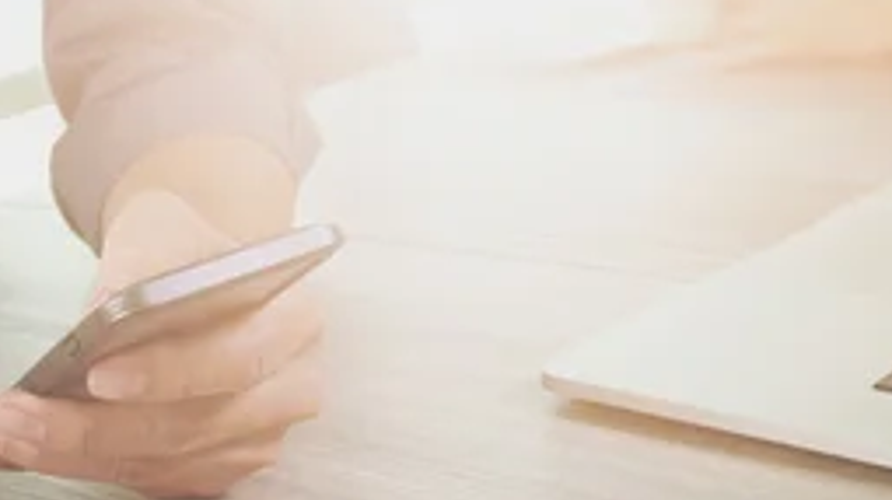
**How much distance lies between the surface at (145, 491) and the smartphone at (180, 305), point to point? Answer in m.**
Looks like 0.081 meters.

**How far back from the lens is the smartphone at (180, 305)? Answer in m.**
I'd estimate 0.807 meters.

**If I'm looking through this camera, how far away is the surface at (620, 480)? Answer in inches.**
That's 32.3 inches.

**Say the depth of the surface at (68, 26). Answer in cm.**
Looks like 117.8 centimeters.

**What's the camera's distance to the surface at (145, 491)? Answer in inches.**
It's roughly 33.8 inches from the lens.

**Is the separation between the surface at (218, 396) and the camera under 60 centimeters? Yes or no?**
No

